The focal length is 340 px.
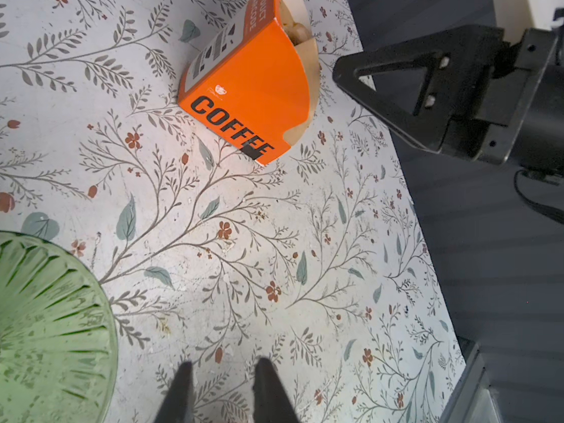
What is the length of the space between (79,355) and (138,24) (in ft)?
0.813

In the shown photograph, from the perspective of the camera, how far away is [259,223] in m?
0.335

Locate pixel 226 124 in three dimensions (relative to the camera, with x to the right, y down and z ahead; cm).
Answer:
(-5.0, -7.3, 29.6)

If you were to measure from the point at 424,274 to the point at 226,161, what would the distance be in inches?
15.98

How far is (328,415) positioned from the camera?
35.7 centimetres

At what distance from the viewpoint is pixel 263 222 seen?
0.339m

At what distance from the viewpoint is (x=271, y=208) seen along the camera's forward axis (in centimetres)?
35.3

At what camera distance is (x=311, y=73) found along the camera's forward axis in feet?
0.865

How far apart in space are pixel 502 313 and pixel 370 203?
328 millimetres

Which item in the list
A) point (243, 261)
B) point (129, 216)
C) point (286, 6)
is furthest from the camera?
point (243, 261)

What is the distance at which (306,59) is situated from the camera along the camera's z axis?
264mm

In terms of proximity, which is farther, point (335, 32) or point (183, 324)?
point (335, 32)

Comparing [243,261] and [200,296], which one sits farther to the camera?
[243,261]

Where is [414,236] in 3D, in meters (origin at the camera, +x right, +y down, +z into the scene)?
(0.204, 0.034, 0.591)

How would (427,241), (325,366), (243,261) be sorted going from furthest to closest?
(427,241) → (325,366) → (243,261)

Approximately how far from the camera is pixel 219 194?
304 mm

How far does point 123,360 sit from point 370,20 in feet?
2.242

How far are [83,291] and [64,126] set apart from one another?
129mm

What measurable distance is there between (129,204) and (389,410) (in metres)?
0.376

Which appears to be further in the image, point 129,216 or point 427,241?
point 427,241

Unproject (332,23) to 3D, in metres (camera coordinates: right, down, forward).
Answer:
(0.078, -0.279, 0.542)

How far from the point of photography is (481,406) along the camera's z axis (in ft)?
2.113

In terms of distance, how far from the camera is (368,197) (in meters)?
0.508
